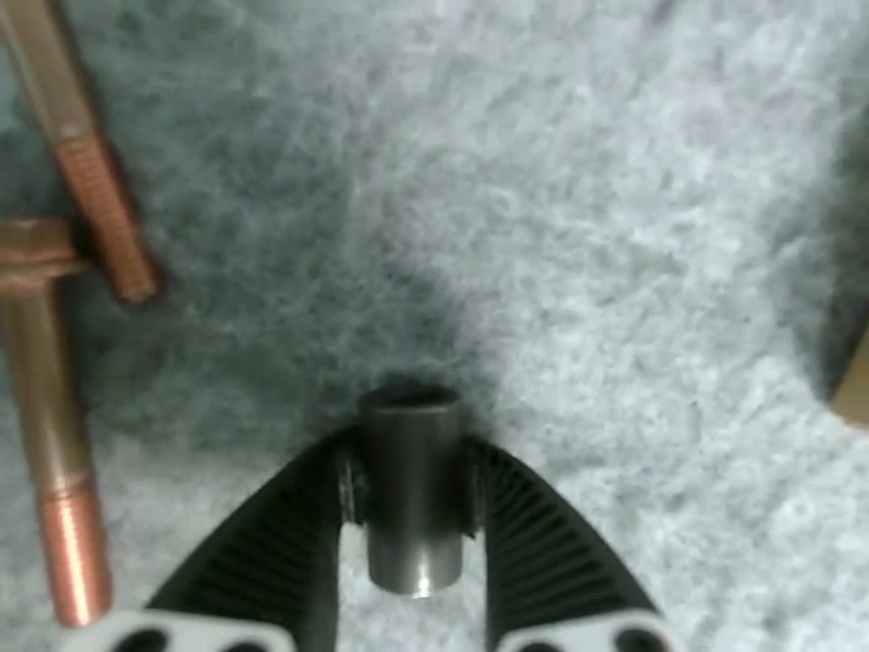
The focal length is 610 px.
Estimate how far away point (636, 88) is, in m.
0.110
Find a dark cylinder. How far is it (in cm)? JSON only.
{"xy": [412, 424], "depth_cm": 10.1}
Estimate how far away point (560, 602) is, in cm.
8.2
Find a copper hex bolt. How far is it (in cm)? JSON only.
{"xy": [37, 254], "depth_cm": 9.7}
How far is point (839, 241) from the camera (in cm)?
11.6
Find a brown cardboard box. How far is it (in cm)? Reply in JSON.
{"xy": [846, 397], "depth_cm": 11.6}
